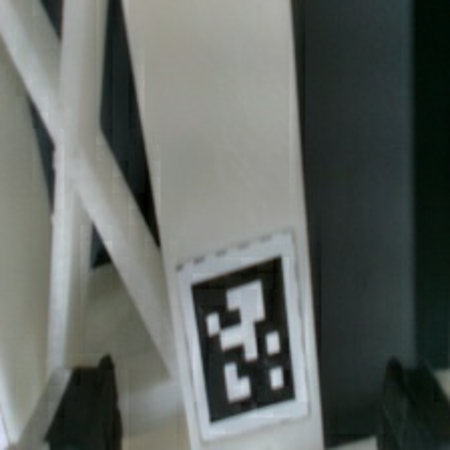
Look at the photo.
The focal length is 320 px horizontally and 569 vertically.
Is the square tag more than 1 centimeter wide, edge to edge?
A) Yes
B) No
A)
